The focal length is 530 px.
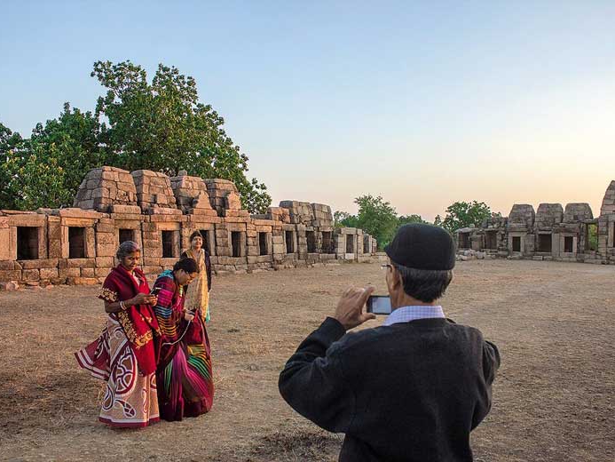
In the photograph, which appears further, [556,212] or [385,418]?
[556,212]

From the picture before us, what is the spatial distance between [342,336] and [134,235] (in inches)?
662

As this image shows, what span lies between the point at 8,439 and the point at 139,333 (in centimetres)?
140

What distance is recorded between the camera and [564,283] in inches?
697

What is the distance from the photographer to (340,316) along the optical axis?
1973 millimetres

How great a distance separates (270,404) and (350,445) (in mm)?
3874

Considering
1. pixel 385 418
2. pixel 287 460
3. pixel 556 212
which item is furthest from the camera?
pixel 556 212

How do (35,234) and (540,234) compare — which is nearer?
(35,234)

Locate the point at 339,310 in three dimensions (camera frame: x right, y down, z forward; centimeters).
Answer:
(12, 30, 199)

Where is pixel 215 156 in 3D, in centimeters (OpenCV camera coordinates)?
(-488, -392, 2800)

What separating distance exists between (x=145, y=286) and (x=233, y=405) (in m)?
1.57

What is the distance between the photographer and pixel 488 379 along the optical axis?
199 centimetres

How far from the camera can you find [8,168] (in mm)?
23923

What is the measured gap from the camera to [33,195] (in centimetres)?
2336

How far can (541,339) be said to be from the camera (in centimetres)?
855

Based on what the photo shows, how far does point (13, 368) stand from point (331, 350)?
6396mm

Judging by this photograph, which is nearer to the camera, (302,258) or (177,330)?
(177,330)

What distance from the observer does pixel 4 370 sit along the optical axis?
6.63 m

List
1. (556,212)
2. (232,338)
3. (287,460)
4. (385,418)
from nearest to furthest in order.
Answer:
1. (385,418)
2. (287,460)
3. (232,338)
4. (556,212)

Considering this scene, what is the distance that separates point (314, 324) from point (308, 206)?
15940 millimetres

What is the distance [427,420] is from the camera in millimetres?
1746

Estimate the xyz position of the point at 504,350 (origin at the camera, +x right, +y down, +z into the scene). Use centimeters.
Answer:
(292, 177, 782)

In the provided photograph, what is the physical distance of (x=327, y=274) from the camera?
68.4 feet
